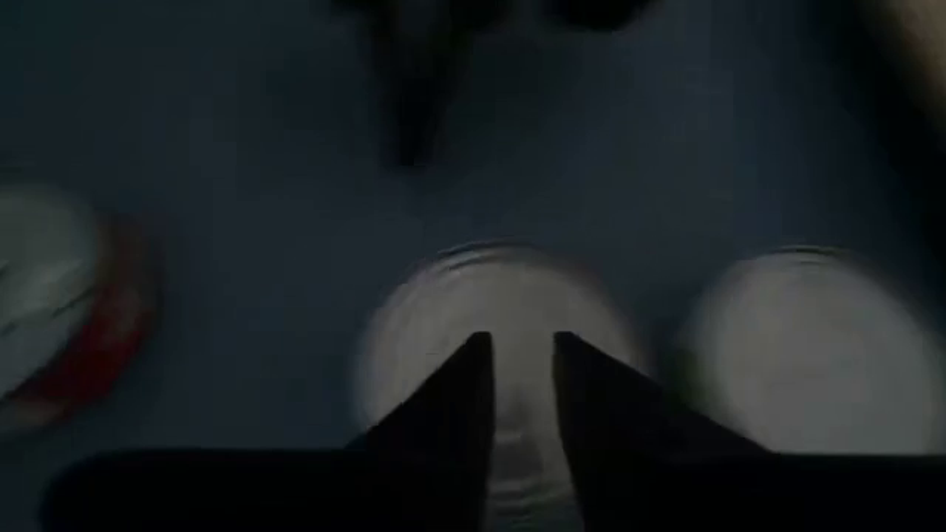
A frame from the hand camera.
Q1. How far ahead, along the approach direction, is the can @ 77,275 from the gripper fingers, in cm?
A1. 4.5

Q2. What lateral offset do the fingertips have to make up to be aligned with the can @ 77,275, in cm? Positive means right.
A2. -13.8

